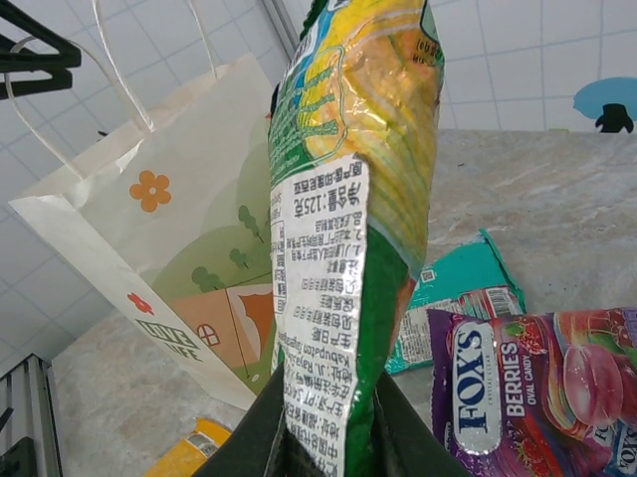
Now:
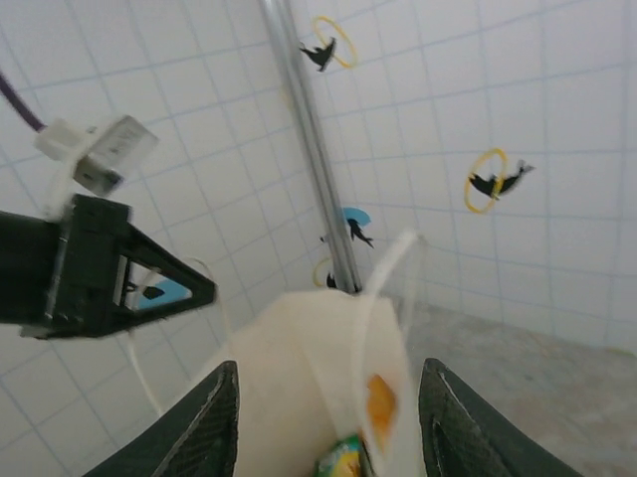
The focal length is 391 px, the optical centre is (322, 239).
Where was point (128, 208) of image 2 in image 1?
moved
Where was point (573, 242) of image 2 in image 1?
[502, 17]
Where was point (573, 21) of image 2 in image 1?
out of view
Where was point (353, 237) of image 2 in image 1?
hidden
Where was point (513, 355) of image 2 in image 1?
[453, 150]
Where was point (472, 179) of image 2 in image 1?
out of view
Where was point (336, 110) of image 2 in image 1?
out of view
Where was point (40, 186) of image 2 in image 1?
out of view
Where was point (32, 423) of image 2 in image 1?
[51, 250]
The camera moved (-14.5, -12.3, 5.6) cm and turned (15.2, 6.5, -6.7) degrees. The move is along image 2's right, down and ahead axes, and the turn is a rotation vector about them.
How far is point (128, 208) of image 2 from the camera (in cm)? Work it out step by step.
In image 1: it moved, so can't triangulate
Depth ~ 20.5 cm
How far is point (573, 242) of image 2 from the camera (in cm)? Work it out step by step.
In image 1: (502, 17)
Lens distortion: small
Corrected for the turn = (502, 17) rotated by (-15.2, -6.5, 6.7) degrees = (452, 161)
Shift in x = 452 - 573 = -121 px
Pixels from centre = 452 - 322 = 130 px
Depth = (focal length * move right - pixels from centre * move ahead) / shift = (391 * (-14.5) - 130 * 5.6) / (-121) = (-5669.5 - 728) / (-121) = -6397.5 / (-121) = 52.9 cm
